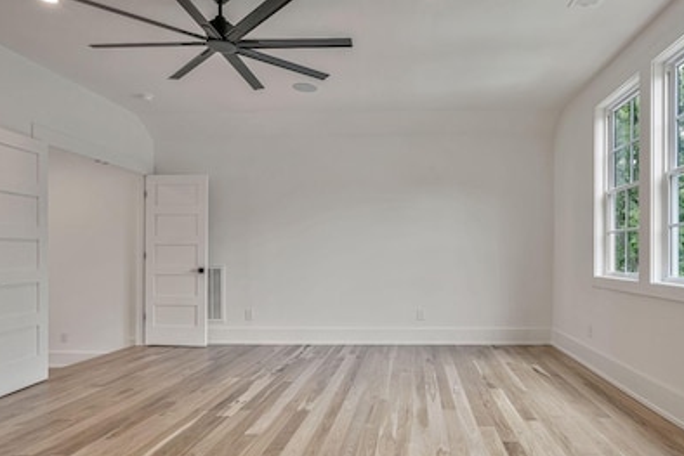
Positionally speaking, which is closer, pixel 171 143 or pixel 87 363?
pixel 87 363

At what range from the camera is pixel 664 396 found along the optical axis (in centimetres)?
271

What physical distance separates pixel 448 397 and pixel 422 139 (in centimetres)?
334

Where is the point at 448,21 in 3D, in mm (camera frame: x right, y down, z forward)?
(776, -1459, 3197)

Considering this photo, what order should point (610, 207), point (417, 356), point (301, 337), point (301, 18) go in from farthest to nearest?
point (301, 337) → point (417, 356) → point (610, 207) → point (301, 18)

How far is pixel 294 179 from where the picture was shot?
586cm

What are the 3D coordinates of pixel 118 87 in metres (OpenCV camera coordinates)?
(-2.16, -1.38, 4.87)

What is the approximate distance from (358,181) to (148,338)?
3184 mm

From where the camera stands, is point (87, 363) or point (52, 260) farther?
point (52, 260)

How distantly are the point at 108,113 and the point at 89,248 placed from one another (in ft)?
5.46

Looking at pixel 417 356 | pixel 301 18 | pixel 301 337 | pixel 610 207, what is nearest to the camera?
pixel 301 18

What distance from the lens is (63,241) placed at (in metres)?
5.89

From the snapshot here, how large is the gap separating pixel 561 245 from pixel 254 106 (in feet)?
12.8

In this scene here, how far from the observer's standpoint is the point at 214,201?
237 inches

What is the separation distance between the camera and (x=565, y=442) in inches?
95.1

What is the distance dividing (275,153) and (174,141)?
1.28 metres

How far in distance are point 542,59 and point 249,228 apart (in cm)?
387

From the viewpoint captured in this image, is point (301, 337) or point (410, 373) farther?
point (301, 337)

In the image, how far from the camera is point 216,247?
599 cm

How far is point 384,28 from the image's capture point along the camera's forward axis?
11.0 ft

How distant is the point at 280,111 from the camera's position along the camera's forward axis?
5.47 m

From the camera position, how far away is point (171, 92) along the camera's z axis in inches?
195

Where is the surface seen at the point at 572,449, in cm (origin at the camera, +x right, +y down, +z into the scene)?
(128, 124, 232)
